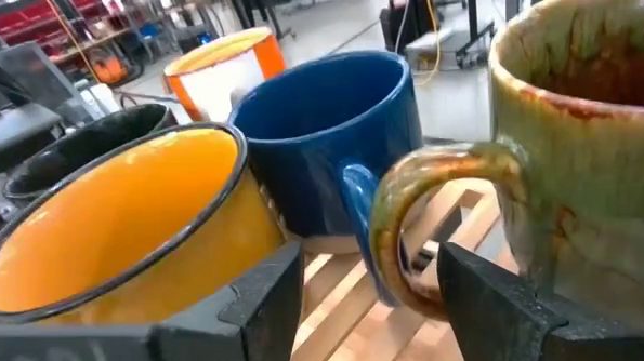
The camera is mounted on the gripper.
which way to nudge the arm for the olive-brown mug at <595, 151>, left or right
right
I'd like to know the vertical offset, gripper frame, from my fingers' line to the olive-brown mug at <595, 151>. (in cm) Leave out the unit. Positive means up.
3.8
